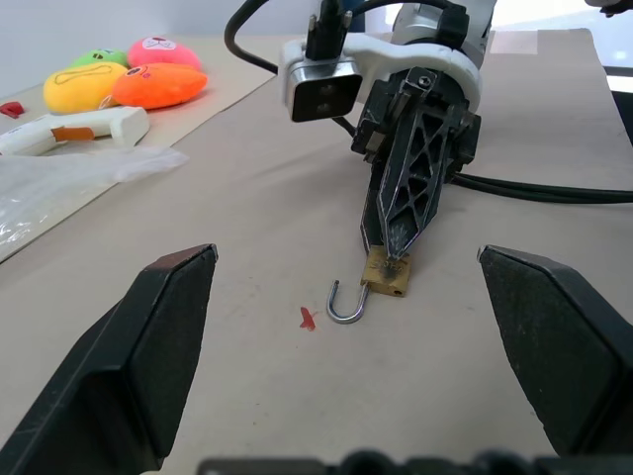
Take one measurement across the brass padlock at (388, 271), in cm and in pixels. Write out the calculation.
Actual size ≈ 2.2 cm
Opposite edges: (366, 265), (408, 278)
Size in the image = √((408 − 366)² + (278 − 265)²) = 44 px
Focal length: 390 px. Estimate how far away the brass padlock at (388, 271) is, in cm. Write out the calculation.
Depth = focal length × actual size / size in the image = 390 × 2.2 / 44 = 19.5 cm
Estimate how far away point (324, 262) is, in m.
0.22
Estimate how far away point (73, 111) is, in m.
0.46
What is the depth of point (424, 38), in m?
0.22
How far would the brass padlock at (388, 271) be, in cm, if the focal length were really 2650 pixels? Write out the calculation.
Depth = focal length × actual size / size in the image = 2650 × 2.2 / 44 = 132.5 cm
